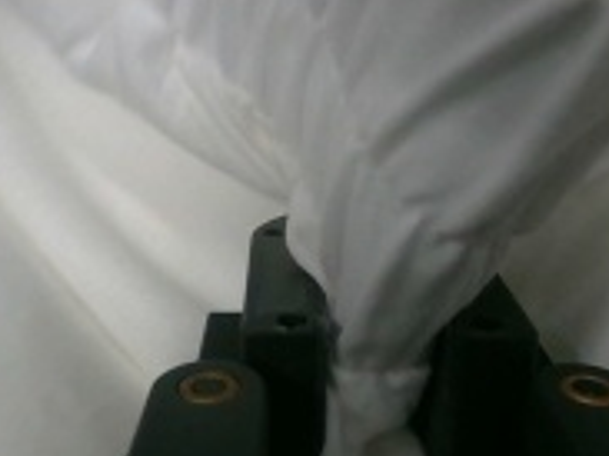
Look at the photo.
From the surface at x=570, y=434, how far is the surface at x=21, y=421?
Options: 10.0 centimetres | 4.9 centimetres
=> 10.0 centimetres
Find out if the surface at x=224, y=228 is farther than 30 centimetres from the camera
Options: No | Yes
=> No
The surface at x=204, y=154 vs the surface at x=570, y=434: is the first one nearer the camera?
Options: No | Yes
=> No
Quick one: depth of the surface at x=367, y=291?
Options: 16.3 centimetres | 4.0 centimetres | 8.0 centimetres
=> 8.0 centimetres
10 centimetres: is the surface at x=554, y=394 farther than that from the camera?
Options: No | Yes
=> No
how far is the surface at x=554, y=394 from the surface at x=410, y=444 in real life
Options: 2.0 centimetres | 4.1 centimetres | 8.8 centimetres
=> 2.0 centimetres
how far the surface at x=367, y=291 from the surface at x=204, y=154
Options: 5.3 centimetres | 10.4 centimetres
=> 5.3 centimetres
